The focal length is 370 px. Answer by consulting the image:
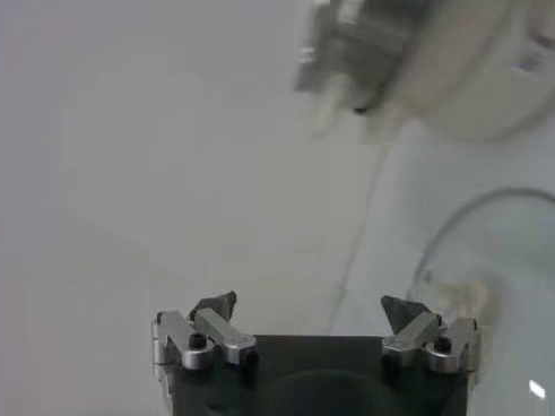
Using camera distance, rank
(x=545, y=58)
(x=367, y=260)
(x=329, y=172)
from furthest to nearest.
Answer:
1. (x=329, y=172)
2. (x=367, y=260)
3. (x=545, y=58)

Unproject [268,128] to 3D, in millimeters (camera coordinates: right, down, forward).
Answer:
(-16, -149, 701)

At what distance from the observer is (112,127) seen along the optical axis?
0.691 meters

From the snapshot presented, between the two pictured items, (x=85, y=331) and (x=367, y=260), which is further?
(x=85, y=331)

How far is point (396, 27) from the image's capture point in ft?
0.904

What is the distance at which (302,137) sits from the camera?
70.7 centimetres

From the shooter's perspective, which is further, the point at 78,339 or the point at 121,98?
the point at 78,339

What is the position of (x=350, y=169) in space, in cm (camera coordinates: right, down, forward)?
(14.3, -7.6, 71.8)

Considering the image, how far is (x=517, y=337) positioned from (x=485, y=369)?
1.82 inches

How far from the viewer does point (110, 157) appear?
699 millimetres

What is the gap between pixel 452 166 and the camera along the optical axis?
46.8cm

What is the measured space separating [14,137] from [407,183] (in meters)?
0.696

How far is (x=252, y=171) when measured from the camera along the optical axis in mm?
712

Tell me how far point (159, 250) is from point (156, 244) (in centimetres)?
1.3

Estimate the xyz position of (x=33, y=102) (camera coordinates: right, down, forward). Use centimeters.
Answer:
(-43.6, -18.8, 68.1)

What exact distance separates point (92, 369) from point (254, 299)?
35.4 centimetres

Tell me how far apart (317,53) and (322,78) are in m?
0.030

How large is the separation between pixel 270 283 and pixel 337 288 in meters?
0.136

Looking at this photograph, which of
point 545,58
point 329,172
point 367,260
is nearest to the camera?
point 545,58

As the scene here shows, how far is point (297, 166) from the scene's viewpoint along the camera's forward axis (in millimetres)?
714

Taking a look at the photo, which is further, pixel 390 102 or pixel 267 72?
pixel 267 72

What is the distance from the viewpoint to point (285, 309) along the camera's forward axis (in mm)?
753

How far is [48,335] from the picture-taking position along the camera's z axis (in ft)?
2.432
